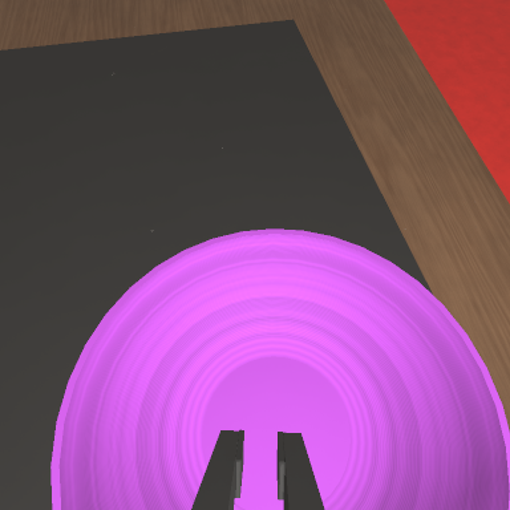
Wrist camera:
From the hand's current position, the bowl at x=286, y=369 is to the right.
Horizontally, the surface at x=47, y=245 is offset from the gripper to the left.
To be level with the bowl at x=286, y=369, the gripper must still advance 83 millimeters.
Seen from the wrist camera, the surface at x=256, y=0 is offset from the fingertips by 10 millimeters to the left.
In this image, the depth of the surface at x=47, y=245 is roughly 257 millimeters.
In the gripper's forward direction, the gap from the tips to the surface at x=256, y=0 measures 329 millimeters.
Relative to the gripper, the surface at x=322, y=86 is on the right.
